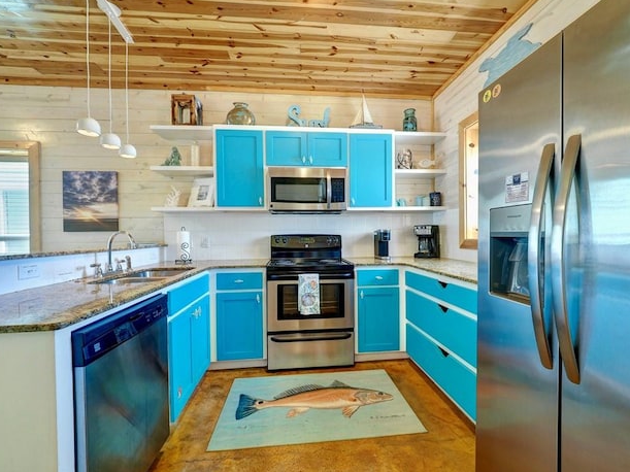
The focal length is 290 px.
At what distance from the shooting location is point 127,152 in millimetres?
2348

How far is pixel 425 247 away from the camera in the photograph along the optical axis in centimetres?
311

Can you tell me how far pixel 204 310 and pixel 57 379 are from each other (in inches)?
58.8

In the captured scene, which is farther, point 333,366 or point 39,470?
point 333,366

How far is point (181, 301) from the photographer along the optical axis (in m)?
1.94

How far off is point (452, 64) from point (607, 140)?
2369mm

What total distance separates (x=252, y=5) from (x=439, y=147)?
2.26 m

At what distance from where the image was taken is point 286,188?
275 cm

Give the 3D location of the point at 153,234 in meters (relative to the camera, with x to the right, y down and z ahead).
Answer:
(-1.71, -0.01, 3.11)

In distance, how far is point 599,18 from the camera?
81cm

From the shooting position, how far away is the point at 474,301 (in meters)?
1.66

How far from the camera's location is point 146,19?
83.2 inches

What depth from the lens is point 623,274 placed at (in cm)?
74

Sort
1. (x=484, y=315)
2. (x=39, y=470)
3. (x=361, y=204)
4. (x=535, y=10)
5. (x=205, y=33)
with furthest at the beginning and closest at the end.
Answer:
1. (x=361, y=204)
2. (x=205, y=33)
3. (x=535, y=10)
4. (x=484, y=315)
5. (x=39, y=470)

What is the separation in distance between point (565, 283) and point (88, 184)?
381cm

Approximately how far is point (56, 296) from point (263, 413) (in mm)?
1395

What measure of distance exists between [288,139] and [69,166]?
227cm

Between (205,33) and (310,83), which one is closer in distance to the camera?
(205,33)

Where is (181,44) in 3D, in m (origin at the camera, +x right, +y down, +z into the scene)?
(-1.09, -1.57, 2.40)

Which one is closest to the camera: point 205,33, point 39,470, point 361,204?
point 39,470

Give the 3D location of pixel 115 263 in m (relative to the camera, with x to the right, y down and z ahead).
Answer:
(-1.47, 0.20, 2.17)

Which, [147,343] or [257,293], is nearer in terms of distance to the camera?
[147,343]

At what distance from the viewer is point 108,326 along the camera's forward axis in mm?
1129
